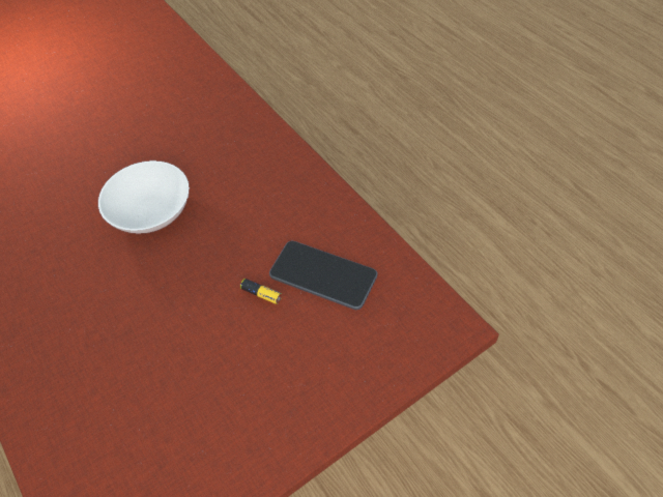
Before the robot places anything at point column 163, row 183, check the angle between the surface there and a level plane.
Around 41°.
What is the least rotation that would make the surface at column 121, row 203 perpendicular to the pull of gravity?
Around 39°.
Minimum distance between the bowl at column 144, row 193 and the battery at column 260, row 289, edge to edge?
Around 0.163 metres.
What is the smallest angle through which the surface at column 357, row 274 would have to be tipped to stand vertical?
Around 90°.
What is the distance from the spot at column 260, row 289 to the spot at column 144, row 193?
Around 0.310 metres.
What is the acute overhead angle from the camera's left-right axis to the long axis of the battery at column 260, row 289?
Around 27°.
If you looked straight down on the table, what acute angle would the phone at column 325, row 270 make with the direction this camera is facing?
Around 61°.
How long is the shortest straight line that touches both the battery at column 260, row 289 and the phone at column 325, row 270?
Around 0.022 metres.
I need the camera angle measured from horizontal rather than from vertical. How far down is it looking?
Around 54°.
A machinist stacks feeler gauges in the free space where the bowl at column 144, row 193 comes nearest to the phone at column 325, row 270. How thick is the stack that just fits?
Around 0.181 metres.
